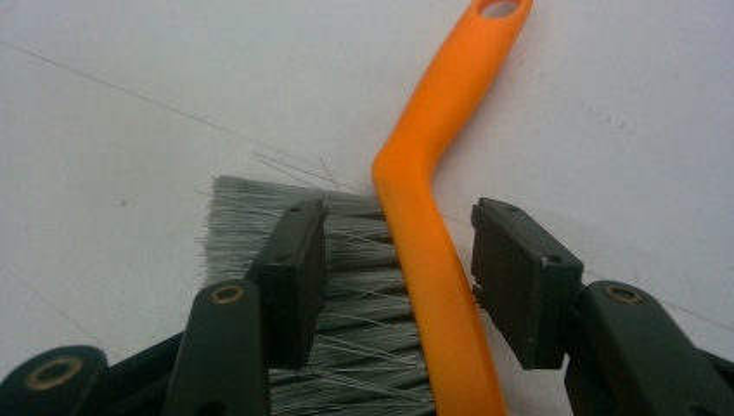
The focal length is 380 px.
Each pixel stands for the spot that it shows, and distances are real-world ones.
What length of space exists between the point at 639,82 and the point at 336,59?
0.392 feet

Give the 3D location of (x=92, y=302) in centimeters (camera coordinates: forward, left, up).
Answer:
(13.8, 10.2, -3.5)

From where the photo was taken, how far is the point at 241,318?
2.43 inches

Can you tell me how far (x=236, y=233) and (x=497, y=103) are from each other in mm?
108

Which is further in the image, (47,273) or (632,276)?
(47,273)

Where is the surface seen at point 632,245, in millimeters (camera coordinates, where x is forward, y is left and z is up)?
(114, -81, -11)

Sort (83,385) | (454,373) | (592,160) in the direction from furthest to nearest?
(592,160), (454,373), (83,385)

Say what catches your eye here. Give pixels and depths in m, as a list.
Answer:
- brush handle (424, 234): 0.098 m

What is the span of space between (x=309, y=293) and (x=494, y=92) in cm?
11.1

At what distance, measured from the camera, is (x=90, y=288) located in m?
0.14

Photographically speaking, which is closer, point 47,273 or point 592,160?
point 592,160

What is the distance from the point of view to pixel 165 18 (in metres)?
0.21

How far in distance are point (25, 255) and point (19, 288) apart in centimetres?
1.4

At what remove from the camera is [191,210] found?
0.15 metres

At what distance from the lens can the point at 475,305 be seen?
0.09 metres

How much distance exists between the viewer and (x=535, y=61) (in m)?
0.15

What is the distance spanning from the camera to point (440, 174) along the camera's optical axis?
0.443ft

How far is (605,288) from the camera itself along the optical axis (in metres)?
0.07
